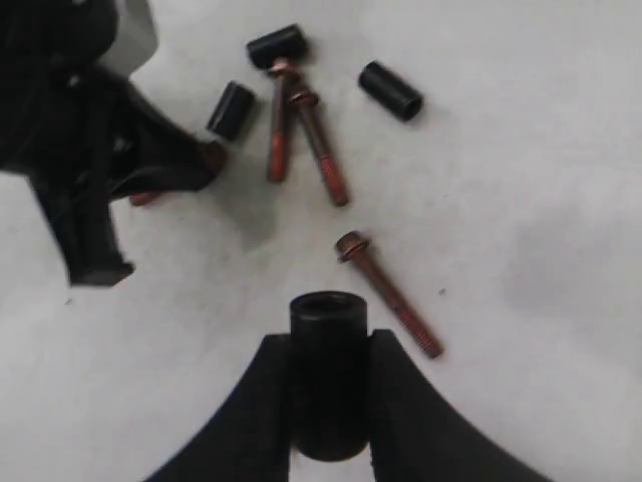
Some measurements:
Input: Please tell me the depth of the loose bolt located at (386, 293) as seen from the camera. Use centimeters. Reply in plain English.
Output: From the lens, the loose bolt located at (386, 293) is about 24.2 centimeters away.
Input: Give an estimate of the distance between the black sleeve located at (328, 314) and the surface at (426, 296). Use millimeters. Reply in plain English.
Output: The vector from the black sleeve located at (328, 314) to the surface at (426, 296) has a length of 149 millimeters.
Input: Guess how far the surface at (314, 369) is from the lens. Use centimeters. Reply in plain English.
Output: Looking through the camera, the surface at (314, 369) is about 10.5 centimeters away.
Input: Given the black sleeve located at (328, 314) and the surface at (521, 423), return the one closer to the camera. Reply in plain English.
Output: For the black sleeve located at (328, 314) versus the surface at (521, 423), closer to the camera is the black sleeve located at (328, 314).
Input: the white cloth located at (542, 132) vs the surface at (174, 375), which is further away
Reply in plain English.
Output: Between the white cloth located at (542, 132) and the surface at (174, 375), the one lying at greater depth is the surface at (174, 375).
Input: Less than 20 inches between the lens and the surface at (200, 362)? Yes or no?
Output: yes
